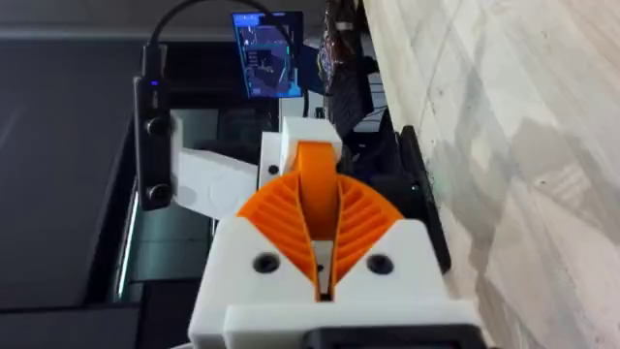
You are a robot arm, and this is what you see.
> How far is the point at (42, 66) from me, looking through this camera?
Estimated at 271.5 cm.
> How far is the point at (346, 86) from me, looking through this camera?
Estimated at 90.8 cm.
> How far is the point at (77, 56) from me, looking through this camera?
Estimated at 280.9 cm.
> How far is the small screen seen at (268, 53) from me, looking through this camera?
Estimated at 184.5 cm.
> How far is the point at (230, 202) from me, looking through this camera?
Estimated at 30.8 cm.
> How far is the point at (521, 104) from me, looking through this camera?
Estimated at 25.7 cm.
